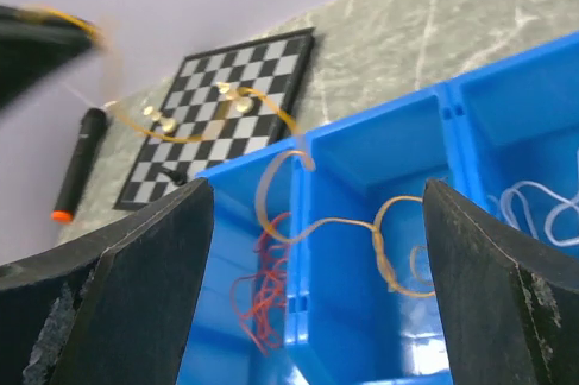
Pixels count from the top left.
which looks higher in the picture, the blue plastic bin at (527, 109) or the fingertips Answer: the blue plastic bin at (527, 109)
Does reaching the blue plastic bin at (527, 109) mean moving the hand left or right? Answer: right
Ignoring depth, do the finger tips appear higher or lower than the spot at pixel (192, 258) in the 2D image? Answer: higher
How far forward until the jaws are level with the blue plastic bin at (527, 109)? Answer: about 0.207 meters
